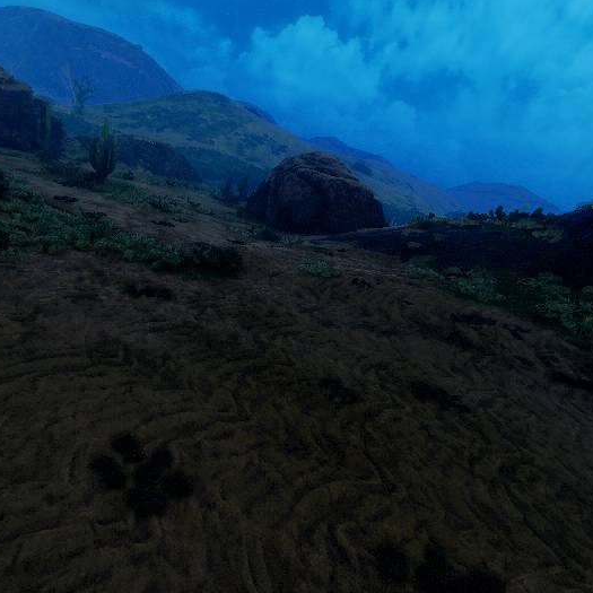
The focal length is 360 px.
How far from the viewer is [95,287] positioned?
5.43 m

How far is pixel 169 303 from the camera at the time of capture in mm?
5533

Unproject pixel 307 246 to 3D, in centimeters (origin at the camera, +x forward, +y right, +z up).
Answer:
(1280, 36, 170)

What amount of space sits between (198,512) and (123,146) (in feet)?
138

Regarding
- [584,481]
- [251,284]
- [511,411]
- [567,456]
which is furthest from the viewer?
[251,284]

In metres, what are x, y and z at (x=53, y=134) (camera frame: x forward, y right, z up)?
(29.52, -20.01, 13.21)

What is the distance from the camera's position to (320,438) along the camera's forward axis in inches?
131

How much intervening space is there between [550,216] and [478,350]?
8.55m

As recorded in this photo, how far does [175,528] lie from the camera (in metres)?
2.11

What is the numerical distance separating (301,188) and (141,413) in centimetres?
1793

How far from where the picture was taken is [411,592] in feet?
7.05

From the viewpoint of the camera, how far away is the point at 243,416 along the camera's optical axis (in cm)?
336

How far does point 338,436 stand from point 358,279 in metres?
5.22

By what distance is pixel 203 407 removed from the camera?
331cm

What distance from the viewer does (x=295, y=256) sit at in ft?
35.7

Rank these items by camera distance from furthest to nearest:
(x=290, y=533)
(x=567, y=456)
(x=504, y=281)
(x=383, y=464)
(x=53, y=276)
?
(x=504, y=281), (x=53, y=276), (x=567, y=456), (x=383, y=464), (x=290, y=533)

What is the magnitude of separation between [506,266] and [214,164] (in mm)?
61351

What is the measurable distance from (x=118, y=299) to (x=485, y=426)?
5.15 meters

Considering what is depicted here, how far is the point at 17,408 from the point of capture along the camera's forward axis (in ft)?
8.81

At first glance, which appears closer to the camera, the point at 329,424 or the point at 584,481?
the point at 329,424

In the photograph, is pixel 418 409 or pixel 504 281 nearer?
pixel 418 409

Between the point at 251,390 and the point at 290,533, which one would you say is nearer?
the point at 290,533

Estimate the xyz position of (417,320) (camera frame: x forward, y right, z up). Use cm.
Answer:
(707, 230, -48)
